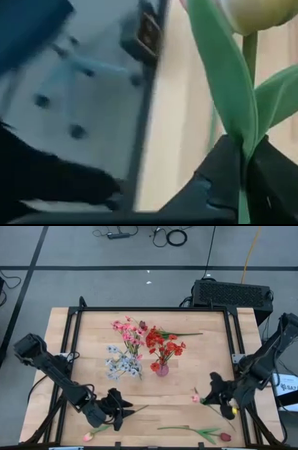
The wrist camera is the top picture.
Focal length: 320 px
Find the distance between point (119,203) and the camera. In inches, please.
13.8
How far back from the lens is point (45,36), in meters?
1.326
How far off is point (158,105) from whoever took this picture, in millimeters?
372
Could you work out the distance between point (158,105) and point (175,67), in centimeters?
5.2
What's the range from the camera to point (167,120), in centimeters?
35.5
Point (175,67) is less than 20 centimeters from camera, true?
no
